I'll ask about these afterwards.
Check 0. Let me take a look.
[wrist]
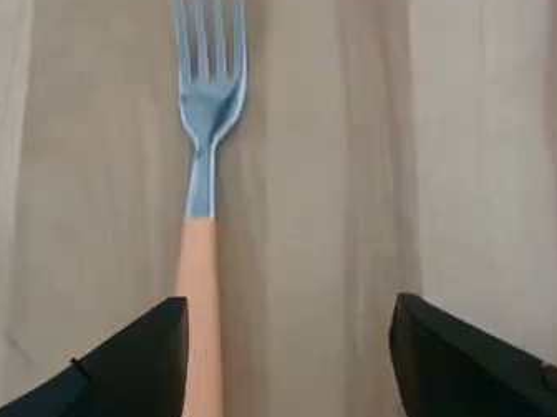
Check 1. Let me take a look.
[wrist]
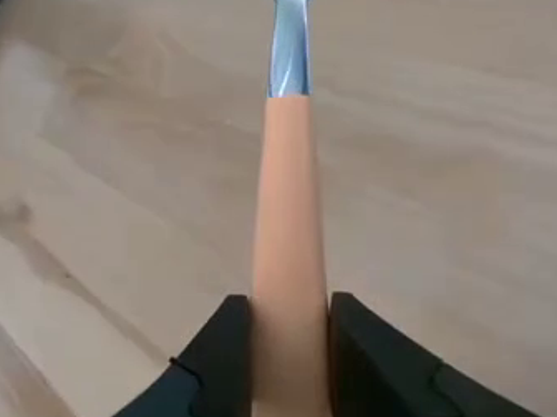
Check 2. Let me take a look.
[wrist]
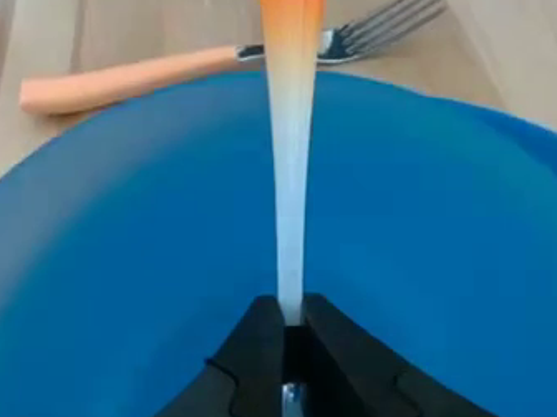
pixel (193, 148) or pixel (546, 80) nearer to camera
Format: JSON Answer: {"answer": "pixel (193, 148)"}
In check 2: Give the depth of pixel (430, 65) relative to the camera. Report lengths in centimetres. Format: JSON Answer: {"answer_cm": 24.3}
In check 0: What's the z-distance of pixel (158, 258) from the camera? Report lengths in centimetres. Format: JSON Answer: {"answer_cm": 17.4}
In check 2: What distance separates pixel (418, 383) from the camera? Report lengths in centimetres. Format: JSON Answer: {"answer_cm": 6.9}
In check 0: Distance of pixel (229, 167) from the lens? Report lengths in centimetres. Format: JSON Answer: {"answer_cm": 17.6}
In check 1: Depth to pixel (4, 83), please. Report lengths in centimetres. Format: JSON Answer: {"answer_cm": 32.9}
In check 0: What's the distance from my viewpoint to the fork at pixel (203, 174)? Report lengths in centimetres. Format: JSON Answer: {"answer_cm": 17.4}
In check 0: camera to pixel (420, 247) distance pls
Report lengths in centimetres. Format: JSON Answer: {"answer_cm": 16.0}
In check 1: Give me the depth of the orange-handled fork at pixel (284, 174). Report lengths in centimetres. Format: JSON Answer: {"answer_cm": 11.3}
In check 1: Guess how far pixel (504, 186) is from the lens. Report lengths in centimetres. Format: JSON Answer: {"answer_cm": 15.8}
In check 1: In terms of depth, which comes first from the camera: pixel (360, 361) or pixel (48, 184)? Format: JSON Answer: {"answer": "pixel (360, 361)"}
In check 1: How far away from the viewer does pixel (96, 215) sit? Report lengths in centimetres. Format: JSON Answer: {"answer_cm": 24.6}
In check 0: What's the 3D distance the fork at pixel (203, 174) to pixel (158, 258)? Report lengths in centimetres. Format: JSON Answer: {"answer_cm": 3.2}
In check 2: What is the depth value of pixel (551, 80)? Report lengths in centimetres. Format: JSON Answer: {"answer_cm": 22.8}
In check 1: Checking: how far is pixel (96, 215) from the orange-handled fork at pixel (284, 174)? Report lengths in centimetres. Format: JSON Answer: {"answer_cm": 16.0}
